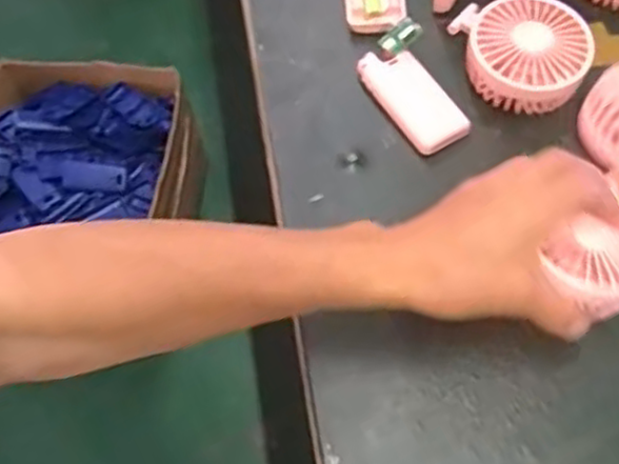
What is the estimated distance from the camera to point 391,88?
563mm

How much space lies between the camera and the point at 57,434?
1.19m

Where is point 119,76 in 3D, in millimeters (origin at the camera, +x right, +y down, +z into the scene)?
(-286, -235, 1174)

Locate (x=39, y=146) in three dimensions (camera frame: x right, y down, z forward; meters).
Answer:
(-0.398, -0.126, 1.153)

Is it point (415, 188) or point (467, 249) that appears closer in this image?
point (467, 249)

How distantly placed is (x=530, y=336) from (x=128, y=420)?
2.854 feet

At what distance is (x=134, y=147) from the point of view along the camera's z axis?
1.18 meters

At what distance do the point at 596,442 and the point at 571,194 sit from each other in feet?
0.50

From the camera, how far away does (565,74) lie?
0.54 metres

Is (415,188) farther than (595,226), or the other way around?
(415,188)

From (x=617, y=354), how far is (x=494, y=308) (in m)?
0.11

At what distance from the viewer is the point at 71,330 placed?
412mm

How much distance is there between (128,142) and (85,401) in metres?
0.41

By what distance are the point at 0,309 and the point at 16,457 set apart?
0.89 m

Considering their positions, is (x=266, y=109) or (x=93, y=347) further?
(x=266, y=109)

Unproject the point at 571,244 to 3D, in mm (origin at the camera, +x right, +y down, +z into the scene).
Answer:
(158, 8, 448)

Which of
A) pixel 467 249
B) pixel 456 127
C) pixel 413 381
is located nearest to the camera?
pixel 467 249

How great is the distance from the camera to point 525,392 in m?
0.47

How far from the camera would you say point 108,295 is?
41.3 cm

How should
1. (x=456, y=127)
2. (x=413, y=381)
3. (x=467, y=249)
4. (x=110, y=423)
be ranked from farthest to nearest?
(x=110, y=423), (x=456, y=127), (x=413, y=381), (x=467, y=249)

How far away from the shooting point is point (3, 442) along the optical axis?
1.19 meters

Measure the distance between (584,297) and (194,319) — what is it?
22.6 centimetres

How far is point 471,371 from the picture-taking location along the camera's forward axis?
0.47 metres
